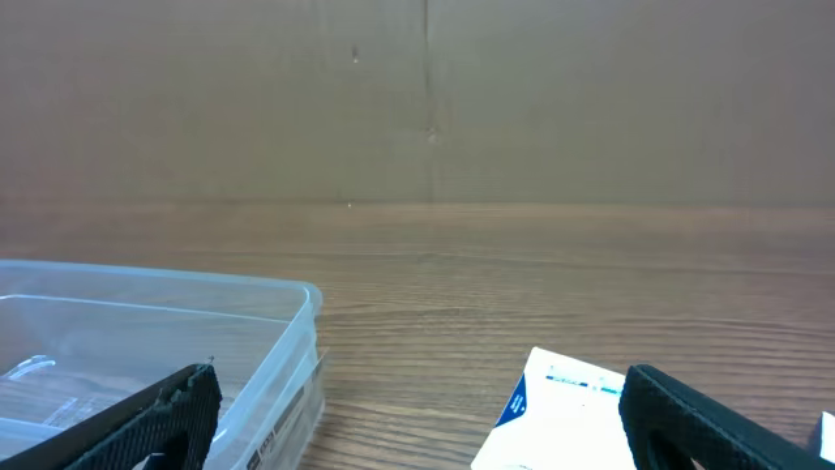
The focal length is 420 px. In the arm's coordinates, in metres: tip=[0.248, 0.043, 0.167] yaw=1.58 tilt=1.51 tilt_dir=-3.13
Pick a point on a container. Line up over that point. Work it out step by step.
Container: pixel (106, 325)
Where the gripper would land: below the picture
Offset right in the picture ≈ -0.278 m
Offset up in the picture ≈ 0.213 m
Picture right, in the arm's axes = (cos(yaw), sin(yaw)) = (cos(1.58), sin(1.58)) = (-0.009, 1.000)
Picture up, in the arm's axes = (-sin(yaw), cos(yaw)) = (-1.000, -0.009)
Move = offset right × picture right + offset up × picture up = -0.278 × (-0.009, 1.000) + 0.213 × (-1.000, -0.009) = (-0.210, -0.280) m
Goal = tip + move = (0.248, 0.043) + (-0.210, -0.280) = (0.038, -0.237) m
Distance to move = √((-0.210)² + (-0.280)²) = 0.350 m
Already lined up (within 0.02 m)? 0.350 ≥ 0.02, so no
